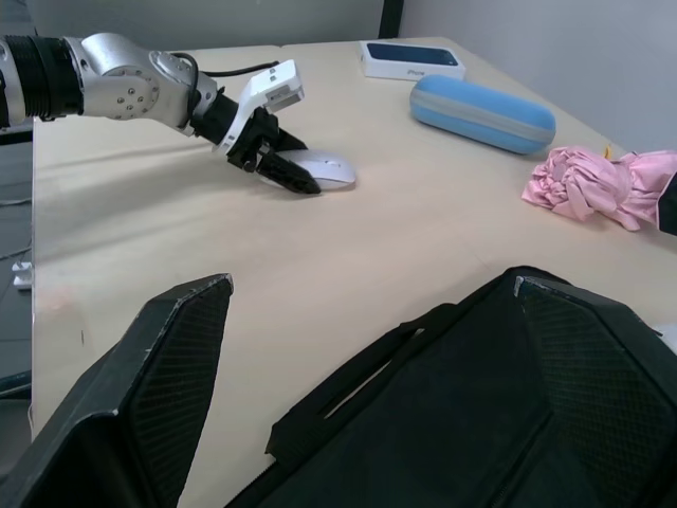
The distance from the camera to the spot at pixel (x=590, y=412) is 2.9 in.
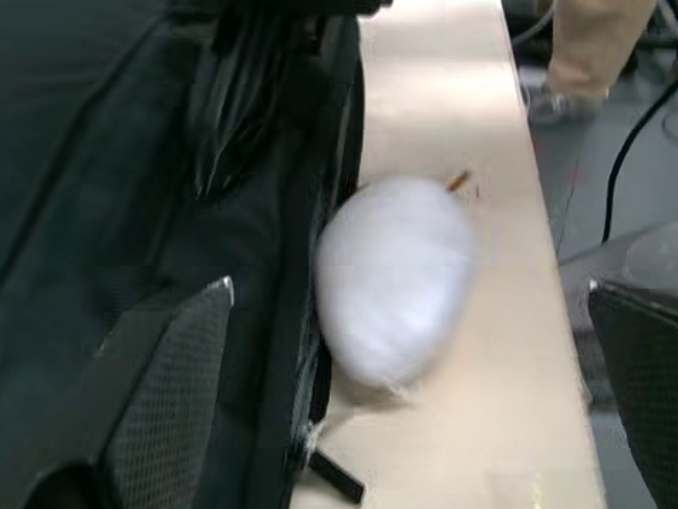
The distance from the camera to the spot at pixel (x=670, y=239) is 12.6 in.
